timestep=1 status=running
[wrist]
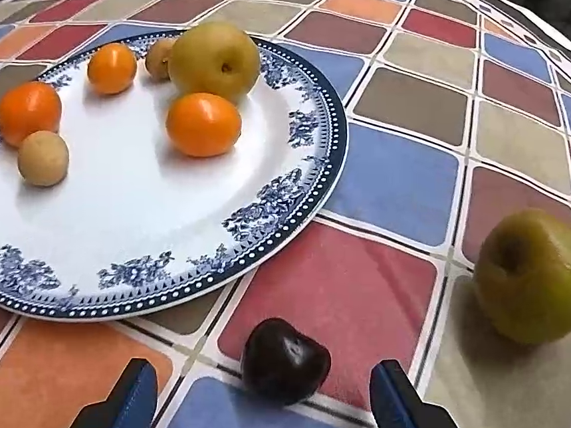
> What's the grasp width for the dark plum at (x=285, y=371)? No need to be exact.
3 cm
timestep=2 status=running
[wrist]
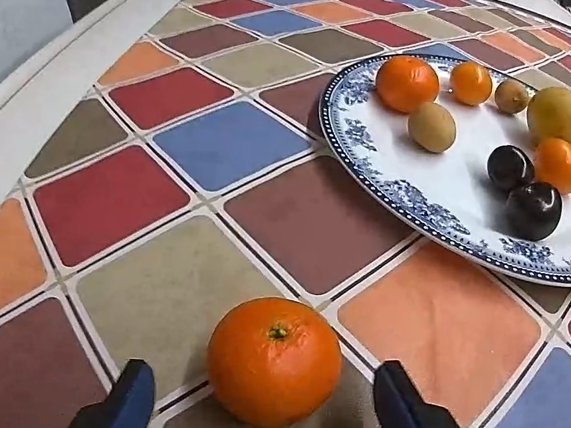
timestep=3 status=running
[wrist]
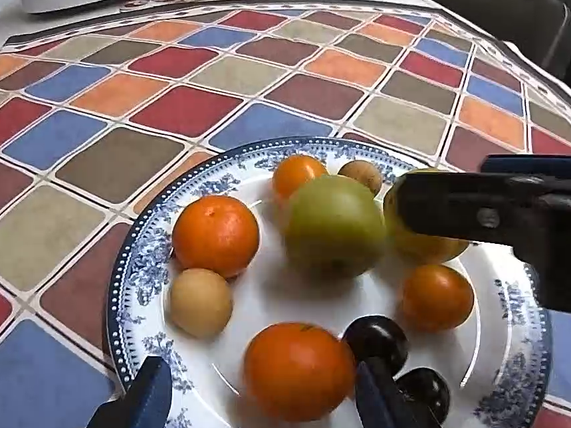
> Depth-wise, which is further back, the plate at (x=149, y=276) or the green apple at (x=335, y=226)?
The plate
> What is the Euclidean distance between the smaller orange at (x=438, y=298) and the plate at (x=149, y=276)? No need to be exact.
13 cm
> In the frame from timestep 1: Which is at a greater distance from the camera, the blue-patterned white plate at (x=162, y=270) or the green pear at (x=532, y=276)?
The blue-patterned white plate
